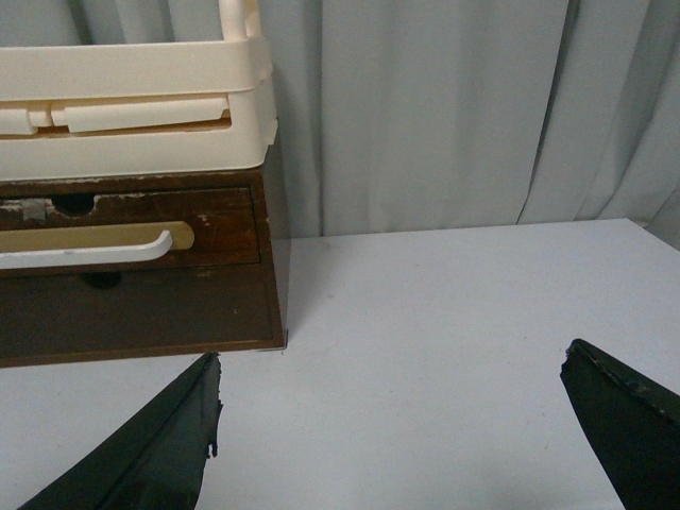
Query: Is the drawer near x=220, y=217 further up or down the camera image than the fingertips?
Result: Up
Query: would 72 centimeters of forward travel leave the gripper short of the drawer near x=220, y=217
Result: No
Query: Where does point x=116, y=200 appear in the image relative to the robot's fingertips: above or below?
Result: Above
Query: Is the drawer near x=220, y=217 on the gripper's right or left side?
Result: left
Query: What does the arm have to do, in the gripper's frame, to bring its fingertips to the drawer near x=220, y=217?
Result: 12.2 centimeters left, 9.5 centimeters down, 28.9 centimeters forward
